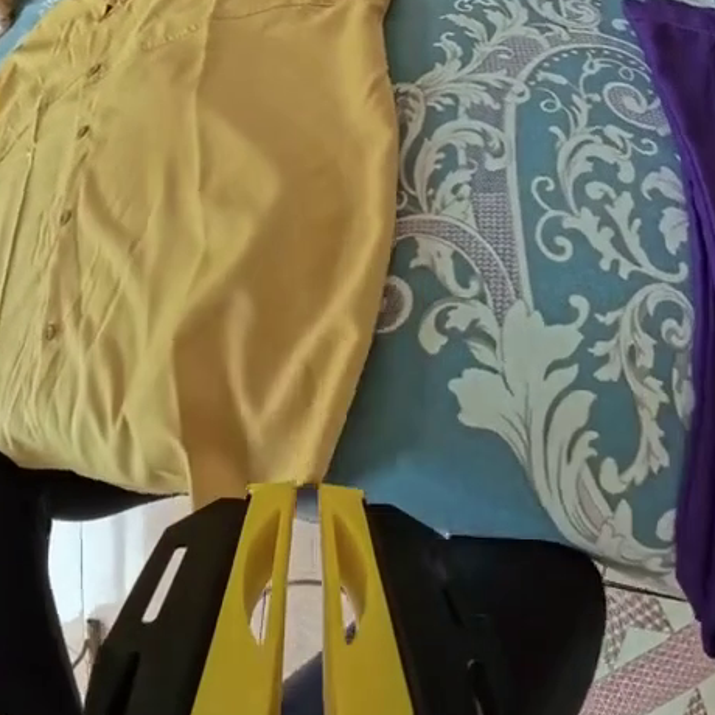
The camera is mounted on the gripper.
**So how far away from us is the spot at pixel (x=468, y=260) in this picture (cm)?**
26.1

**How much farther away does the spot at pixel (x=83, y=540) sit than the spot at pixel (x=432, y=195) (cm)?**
90.9

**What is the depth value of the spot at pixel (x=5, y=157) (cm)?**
51.9

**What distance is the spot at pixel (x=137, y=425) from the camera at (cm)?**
30.9

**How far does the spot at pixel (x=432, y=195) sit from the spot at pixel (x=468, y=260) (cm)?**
5.3

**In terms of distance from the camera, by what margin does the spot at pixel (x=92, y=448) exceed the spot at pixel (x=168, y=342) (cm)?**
4.8

